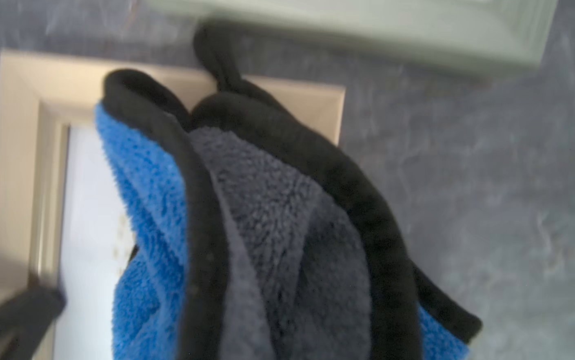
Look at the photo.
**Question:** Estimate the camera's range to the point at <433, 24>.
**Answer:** 99 mm.

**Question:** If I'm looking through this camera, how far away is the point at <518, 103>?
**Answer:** 115 mm.

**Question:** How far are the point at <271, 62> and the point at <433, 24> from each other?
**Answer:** 62 mm.

